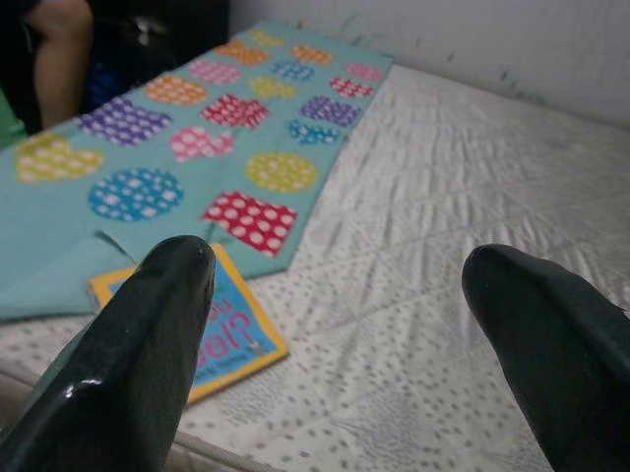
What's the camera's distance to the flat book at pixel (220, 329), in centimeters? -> Approx. 44.0 cm.
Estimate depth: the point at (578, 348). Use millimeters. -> Approx. 63 mm.
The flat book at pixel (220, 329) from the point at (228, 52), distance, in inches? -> Approx. 34.8 in.
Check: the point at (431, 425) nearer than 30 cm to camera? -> No.
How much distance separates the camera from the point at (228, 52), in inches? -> Approx. 42.1 in.
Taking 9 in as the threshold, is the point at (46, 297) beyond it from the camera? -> Yes.
